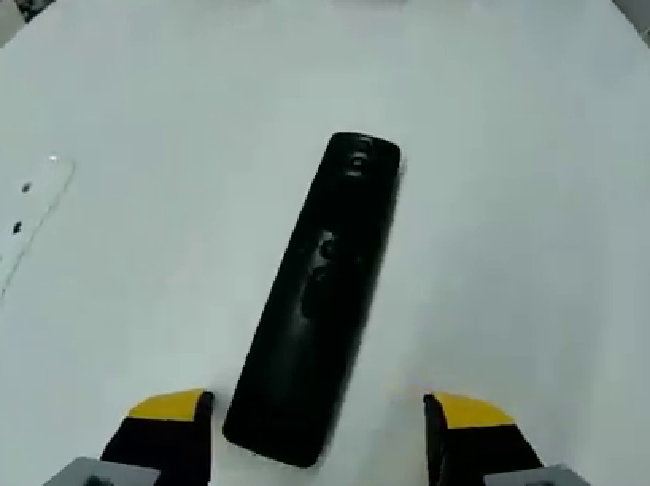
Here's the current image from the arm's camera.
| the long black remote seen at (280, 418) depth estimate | 4in. |
